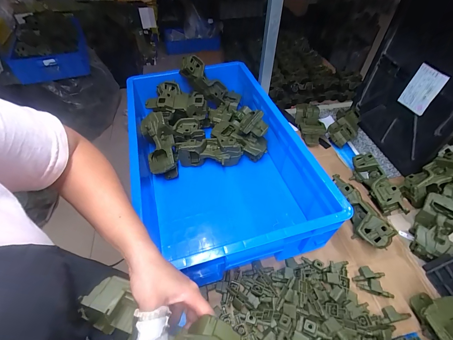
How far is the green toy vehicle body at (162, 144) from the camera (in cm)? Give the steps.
Edges: (152, 111), (167, 179)
Real size ≈ 19.3 cm
Size in the image = √((167 - 152)² + (179 - 111)²) = 70 px
Focal length ≈ 230 px
Distance = focal length × real size / size in the image = 230 × 19.3 / 70 = 63.4 cm
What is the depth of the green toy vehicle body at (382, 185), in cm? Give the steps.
Edges: (358, 154), (406, 213)
Real size ≈ 20.0 cm
Size in the image = √((406 - 358)² + (213 - 154)²) = 76 px
Distance = focal length × real size / size in the image = 230 × 20.0 / 76 = 60.5 cm
